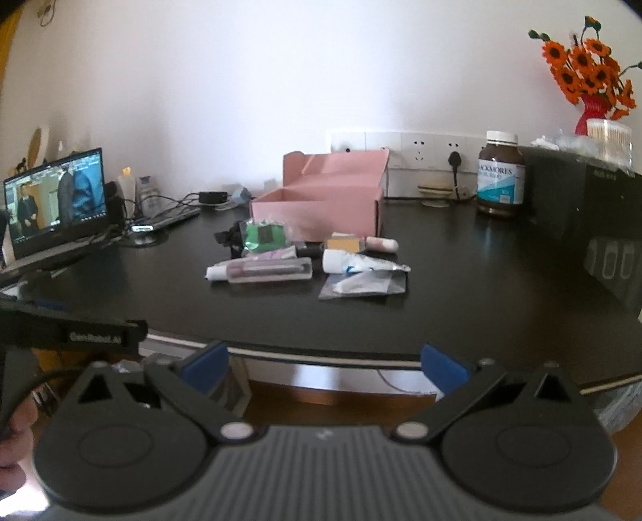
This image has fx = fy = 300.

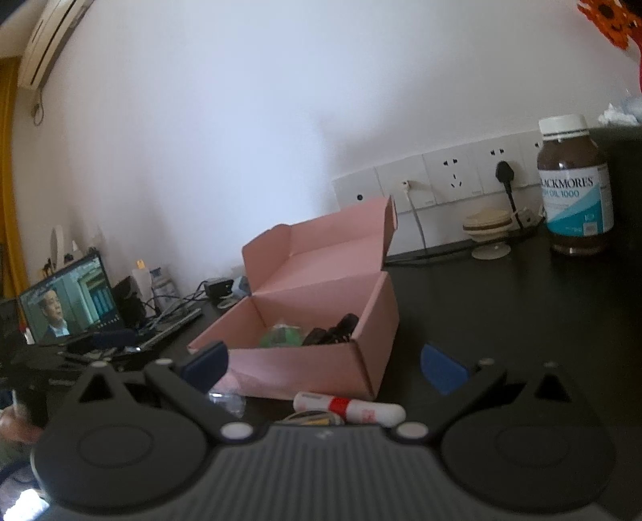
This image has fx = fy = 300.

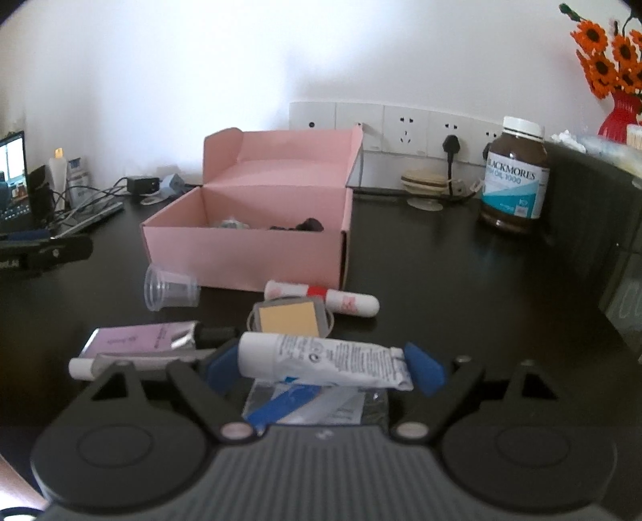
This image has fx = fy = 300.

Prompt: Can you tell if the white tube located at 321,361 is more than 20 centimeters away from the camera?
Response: no

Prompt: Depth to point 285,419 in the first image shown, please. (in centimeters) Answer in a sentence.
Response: Point 285,419 in the first image shown appears at a camera distance of 91.9 centimeters.

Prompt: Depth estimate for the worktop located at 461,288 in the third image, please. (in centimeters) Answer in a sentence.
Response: The distance from the camera to the worktop located at 461,288 in the third image is 25.1 centimeters.

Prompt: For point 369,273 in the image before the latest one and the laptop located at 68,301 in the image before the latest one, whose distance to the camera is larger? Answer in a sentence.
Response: Measured from the camera, the farther of point 369,273 in the image before the latest one and the laptop located at 68,301 in the image before the latest one is the laptop located at 68,301 in the image before the latest one.

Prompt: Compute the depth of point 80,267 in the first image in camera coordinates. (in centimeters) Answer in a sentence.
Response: From the lens, point 80,267 in the first image is about 39.1 centimeters away.

